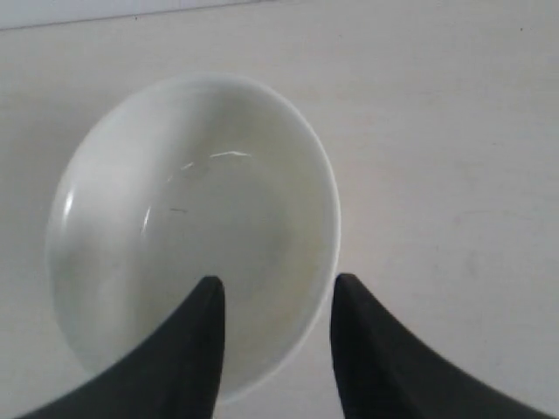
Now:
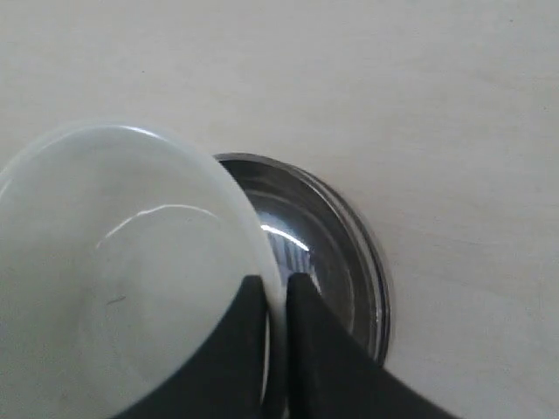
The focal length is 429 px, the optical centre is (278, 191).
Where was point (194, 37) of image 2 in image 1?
[27, 367]
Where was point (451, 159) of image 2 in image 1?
out of view
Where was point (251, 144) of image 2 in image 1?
out of view
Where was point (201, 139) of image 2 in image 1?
out of view
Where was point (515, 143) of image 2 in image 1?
out of view
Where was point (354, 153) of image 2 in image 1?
out of view
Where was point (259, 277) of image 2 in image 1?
on the gripper
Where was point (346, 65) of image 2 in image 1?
out of view
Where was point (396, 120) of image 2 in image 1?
out of view
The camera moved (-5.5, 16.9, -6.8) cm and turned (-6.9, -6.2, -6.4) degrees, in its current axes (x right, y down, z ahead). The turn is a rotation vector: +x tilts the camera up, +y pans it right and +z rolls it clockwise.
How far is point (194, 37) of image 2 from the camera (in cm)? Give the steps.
Same point in image 1: (27, 367)
Lens distortion: small
Corrected for the turn = (27, 367) rotated by (6.9, 6.2, 6.4) degrees = (80, 278)
Parallax in y = 278 - 37 = 241 px
Pixels from centre = 278 - 191 = 87 px
Depth = (focal length * move down - pixels from centre * move ahead) / parallax = (429 * 16.9 - 87 * (-6.8)) / 241 = (7250.1 - (-591.6)) / 241 = 7841.7 / 241 = 32.5 cm
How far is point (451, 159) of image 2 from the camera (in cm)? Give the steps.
Same point in image 1: out of view, so can't triangulate
Estimated depth ~ 23.8 cm
